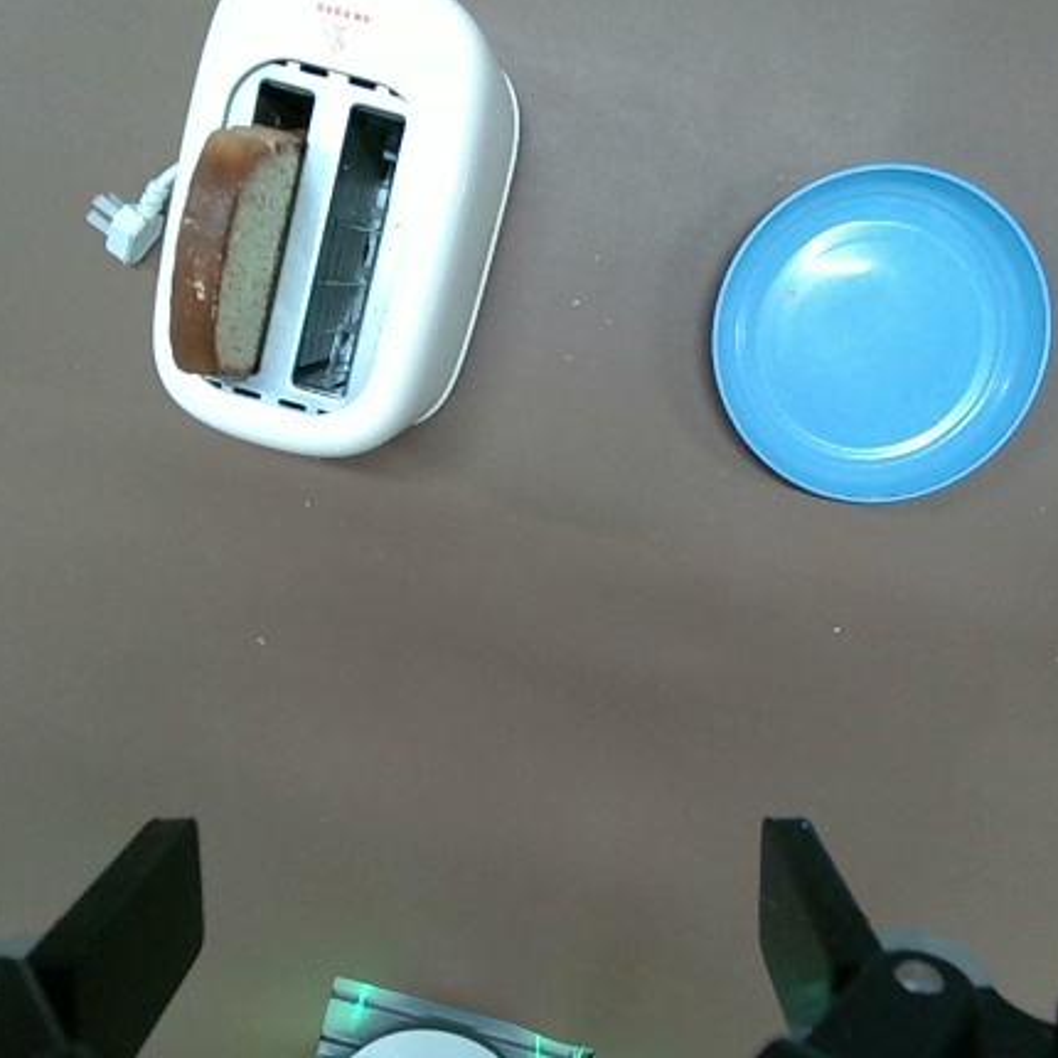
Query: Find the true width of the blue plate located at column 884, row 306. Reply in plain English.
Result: Roughly 7.7 inches.
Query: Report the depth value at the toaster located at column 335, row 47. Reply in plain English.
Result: About 16.0 inches from the camera.
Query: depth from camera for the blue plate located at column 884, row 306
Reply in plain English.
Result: About 22.4 inches.
